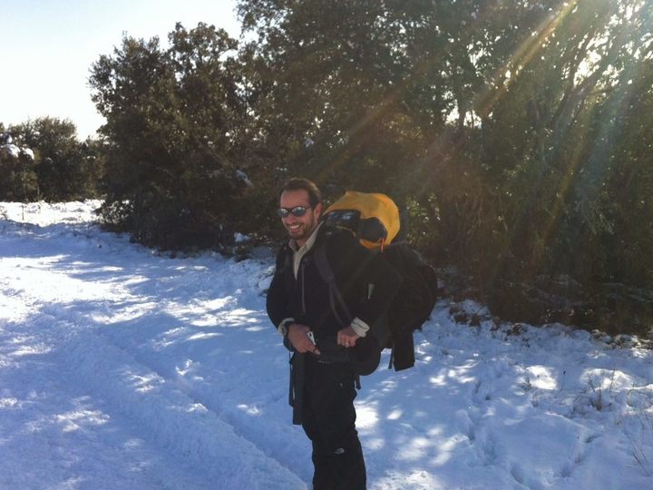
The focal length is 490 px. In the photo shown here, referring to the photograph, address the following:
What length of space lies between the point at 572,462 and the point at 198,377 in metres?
3.65

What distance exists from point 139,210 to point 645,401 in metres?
13.6

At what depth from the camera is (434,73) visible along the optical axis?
7.55 m

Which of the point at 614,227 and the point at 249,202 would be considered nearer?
the point at 614,227

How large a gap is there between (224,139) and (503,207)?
8.76 m

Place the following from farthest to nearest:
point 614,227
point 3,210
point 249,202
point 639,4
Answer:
1. point 3,210
2. point 249,202
3. point 614,227
4. point 639,4

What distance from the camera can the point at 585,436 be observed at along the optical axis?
13.9 ft

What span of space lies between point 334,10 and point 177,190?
315 inches

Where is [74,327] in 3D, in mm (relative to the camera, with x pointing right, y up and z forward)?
(-3412, -1113, 6513)

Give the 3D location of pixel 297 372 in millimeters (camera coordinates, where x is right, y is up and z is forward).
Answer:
(-179, -795, 3013)

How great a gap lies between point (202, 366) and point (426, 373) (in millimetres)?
2687

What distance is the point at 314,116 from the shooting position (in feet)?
30.9

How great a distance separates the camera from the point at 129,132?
14.2 metres

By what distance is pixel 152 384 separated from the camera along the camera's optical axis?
16.0ft

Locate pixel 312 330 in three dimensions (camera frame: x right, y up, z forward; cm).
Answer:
(-8, -51, 290)

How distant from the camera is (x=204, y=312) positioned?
797 centimetres

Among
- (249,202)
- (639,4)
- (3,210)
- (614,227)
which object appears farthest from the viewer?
(3,210)

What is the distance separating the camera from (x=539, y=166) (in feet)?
23.4

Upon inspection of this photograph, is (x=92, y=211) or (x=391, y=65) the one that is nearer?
(x=391, y=65)

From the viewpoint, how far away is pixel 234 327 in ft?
24.0

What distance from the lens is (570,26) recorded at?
685cm

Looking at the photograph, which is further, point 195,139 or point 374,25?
point 195,139

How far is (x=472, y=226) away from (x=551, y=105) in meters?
2.34
